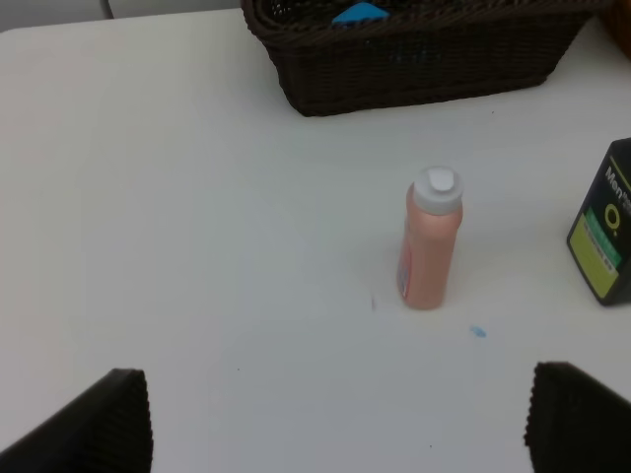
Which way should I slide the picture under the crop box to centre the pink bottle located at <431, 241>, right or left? Left
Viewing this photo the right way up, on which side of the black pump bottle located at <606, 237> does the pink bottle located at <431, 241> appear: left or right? Left
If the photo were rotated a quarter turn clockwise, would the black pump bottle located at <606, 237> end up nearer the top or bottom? Bottom
